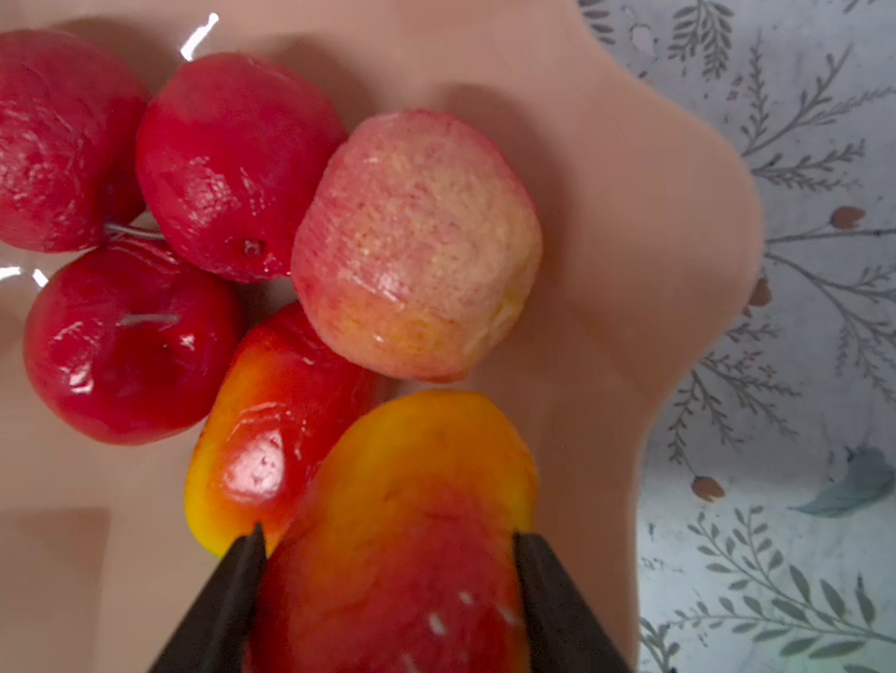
Question: sideways and vertical correction to aim the gripper at the red apple at (240, 136)? No need to be exact.
Answer: 4 cm left and 6 cm up.

Question: Would moving the gripper 3 cm in its pointing direction leave it still before the red apple at (240, 136)?
Answer: Yes.

